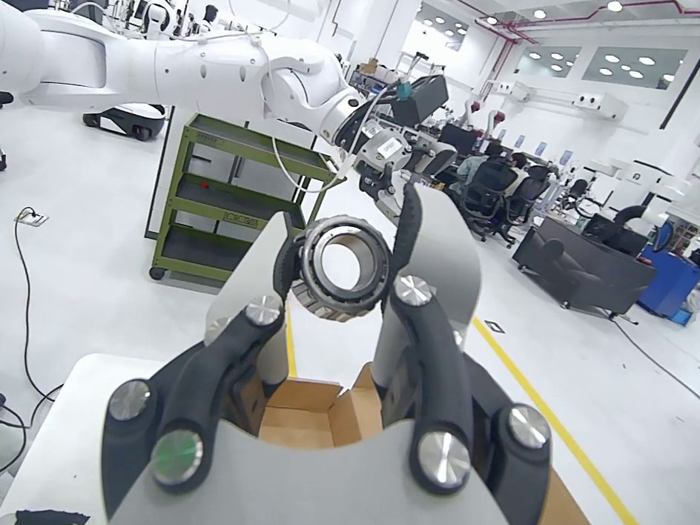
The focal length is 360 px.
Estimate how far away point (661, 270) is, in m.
3.261
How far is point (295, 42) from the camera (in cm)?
45.1
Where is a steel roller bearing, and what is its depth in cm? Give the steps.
Location: (329, 301)
Edge pixels: (334, 320), (352, 217)
Size in the image = √((352 − 334)² + (320 − 217)²) = 105 px
Physical size ≈ 3.4 cm
Depth = focal length × physical size / size in the image = 360 × 3.4 / 105 = 11.7 cm
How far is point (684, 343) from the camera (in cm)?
313.2
